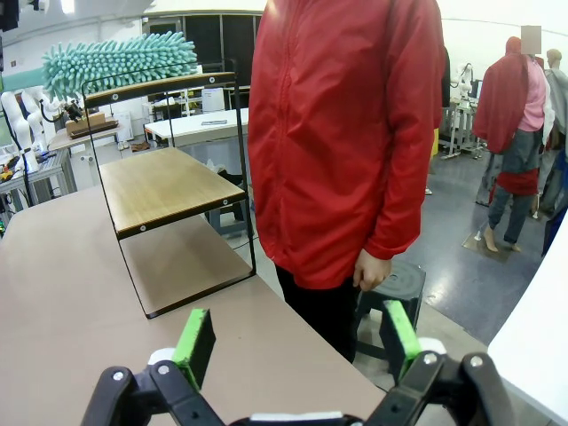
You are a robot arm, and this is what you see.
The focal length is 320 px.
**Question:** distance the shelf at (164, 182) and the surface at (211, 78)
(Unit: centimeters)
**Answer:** Straight-line distance, the shelf at (164, 182) to the surface at (211, 78): 23.4 cm.

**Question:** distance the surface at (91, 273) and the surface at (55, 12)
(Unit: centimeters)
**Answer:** Straight-line distance, the surface at (91, 273) to the surface at (55, 12): 576.8 cm.

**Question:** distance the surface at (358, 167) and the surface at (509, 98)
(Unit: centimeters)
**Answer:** Straight-line distance, the surface at (358, 167) to the surface at (509, 98): 177.9 cm.

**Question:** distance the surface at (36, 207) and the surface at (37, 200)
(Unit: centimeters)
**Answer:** Straight-line distance, the surface at (36, 207) to the surface at (37, 200): 154.6 cm.

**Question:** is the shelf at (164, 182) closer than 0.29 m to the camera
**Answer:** no

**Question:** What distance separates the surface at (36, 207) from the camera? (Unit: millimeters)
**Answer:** In this image, the depth of the surface at (36, 207) is roughly 896 mm.

